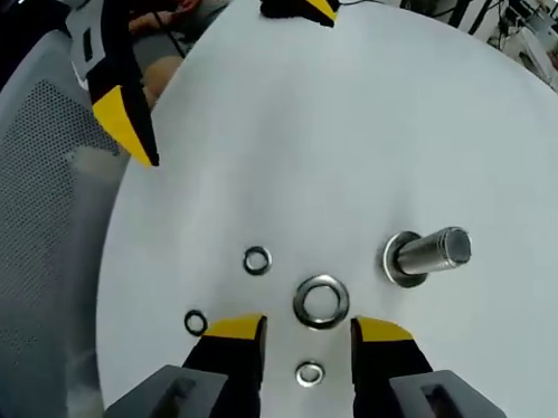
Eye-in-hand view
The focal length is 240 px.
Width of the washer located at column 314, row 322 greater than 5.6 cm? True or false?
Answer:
False.
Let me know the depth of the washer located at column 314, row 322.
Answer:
Roughly 13.8 cm.
